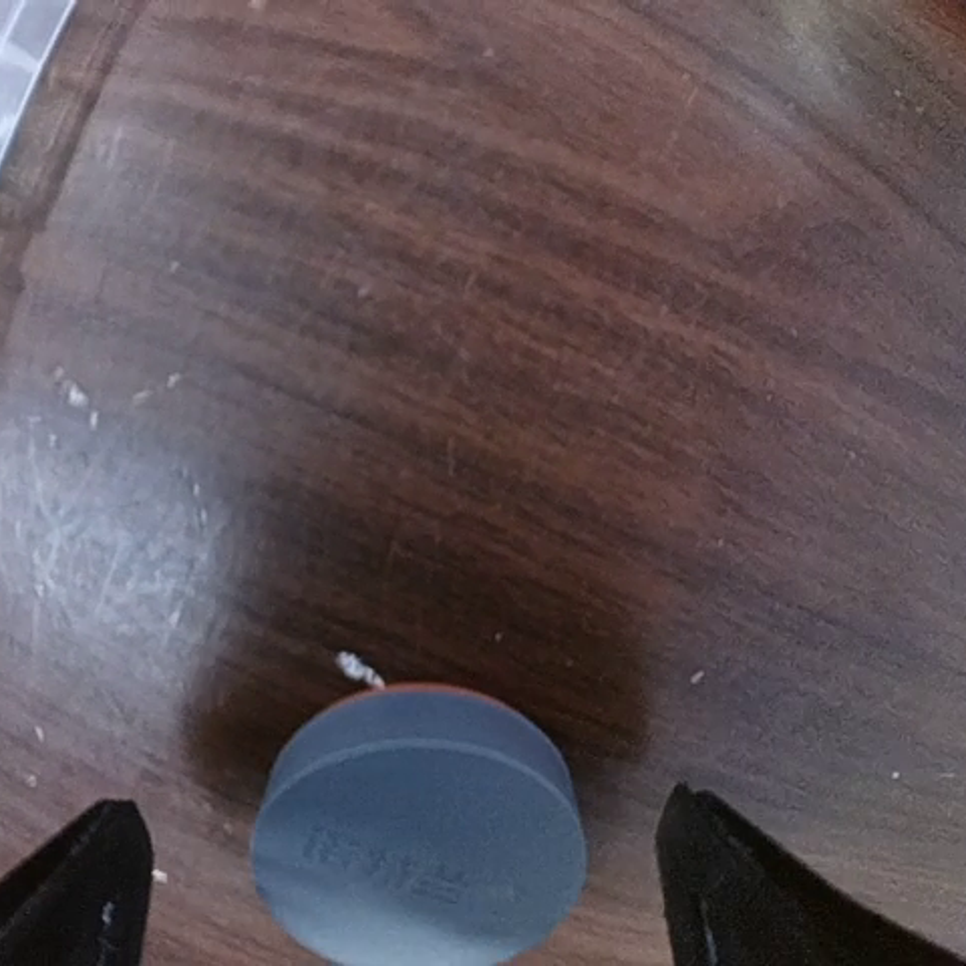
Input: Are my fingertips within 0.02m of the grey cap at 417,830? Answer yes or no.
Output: yes
